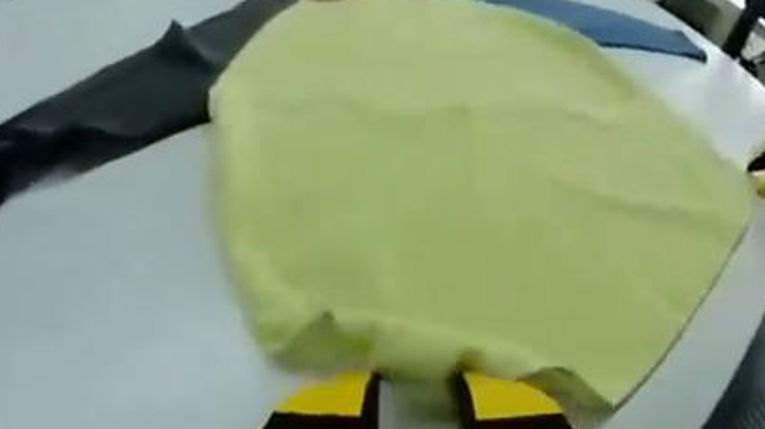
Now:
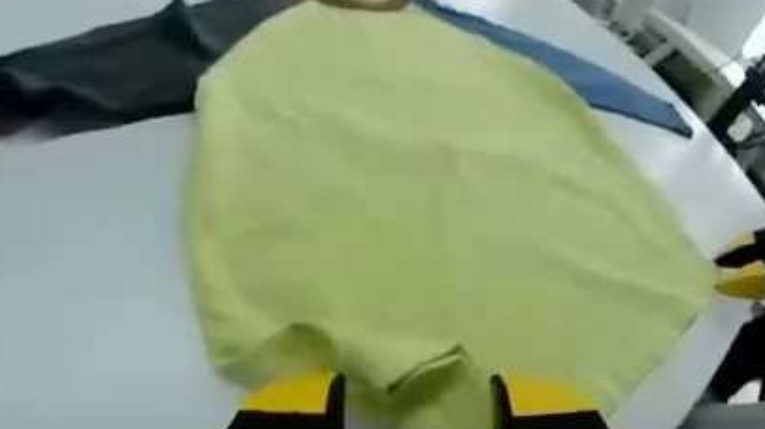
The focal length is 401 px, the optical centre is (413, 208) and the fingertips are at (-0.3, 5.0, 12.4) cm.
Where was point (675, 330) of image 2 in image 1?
[726, 248]
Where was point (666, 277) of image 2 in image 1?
[707, 198]
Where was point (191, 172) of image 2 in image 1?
[216, 177]
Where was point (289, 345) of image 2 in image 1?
[332, 328]
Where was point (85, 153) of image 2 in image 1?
[111, 182]
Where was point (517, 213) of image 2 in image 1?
[545, 157]
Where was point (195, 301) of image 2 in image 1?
[237, 295]
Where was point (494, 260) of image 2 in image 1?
[530, 205]
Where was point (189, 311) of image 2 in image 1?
[231, 305]
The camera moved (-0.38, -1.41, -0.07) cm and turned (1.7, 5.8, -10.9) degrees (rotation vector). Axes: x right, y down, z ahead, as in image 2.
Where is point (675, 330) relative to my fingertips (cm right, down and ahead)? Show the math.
Same point in image 1: (726, 248)
Lens distortion: too large to triangulate
Depth ≈ 22.4 cm
Right of the camera ≈ 18.1 cm
Down from the camera ≈ 8.4 cm
From the fingertips = (right, down, depth) − fingertips = (18.1, 8.4, 22.4) − (-0.3, 5.0, 12.4) = (18.4, 3.4, 10.0) cm
If I closed now, would that point be between the fingertips? no
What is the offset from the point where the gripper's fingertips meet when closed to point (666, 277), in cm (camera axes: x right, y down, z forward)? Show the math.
Same point in image 1: (707, 198)
Lens distortion: too large to triangulate
Depth ≈ 25.5 cm
Right of the camera ≈ 19.0 cm
Down from the camera ≈ 5.2 cm
From the fingertips = (right, down, depth) − fingertips = (19.0, 5.2, 25.5) − (-0.3, 5.0, 12.4) = (19.3, 0.2, 13.1) cm
If I closed now, would that point be between the fingertips? no
